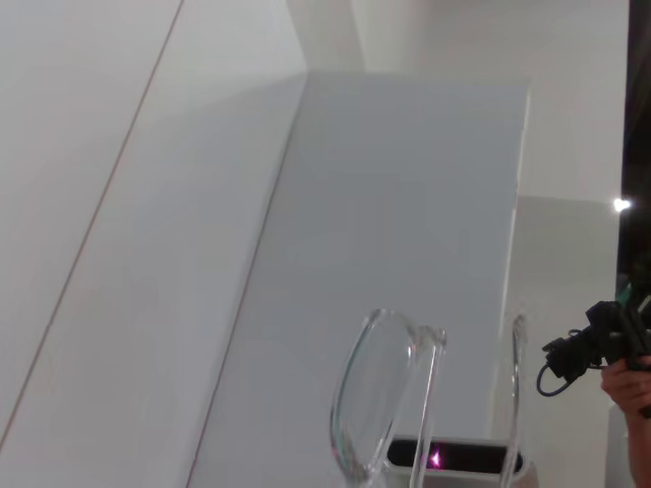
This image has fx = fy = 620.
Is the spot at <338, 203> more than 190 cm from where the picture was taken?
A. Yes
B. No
B
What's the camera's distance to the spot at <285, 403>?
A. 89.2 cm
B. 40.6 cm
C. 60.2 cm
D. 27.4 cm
A
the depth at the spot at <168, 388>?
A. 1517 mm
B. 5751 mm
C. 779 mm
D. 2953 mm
C
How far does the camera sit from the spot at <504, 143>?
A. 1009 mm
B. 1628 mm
A
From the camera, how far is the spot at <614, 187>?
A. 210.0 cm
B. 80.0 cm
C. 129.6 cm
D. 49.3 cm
A
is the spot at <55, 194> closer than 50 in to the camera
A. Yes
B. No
A
